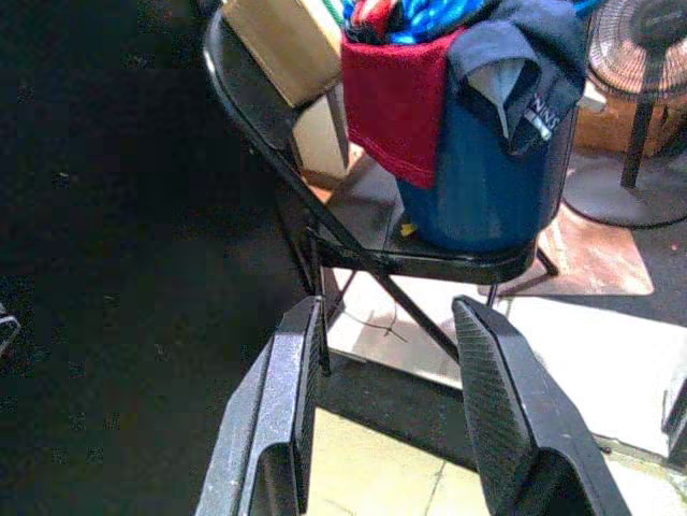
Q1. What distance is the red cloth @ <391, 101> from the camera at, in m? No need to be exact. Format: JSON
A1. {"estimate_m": 0.50}

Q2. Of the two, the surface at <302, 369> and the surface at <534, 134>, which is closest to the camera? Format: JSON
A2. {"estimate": "surface at <302, 369>"}

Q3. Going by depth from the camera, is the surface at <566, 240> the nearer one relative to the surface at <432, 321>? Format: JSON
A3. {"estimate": false}

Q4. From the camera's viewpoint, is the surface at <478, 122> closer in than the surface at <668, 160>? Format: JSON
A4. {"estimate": true}

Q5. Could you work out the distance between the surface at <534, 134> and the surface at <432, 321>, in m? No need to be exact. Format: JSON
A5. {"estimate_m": 0.39}

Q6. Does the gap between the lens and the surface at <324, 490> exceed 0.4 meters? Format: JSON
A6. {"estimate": true}

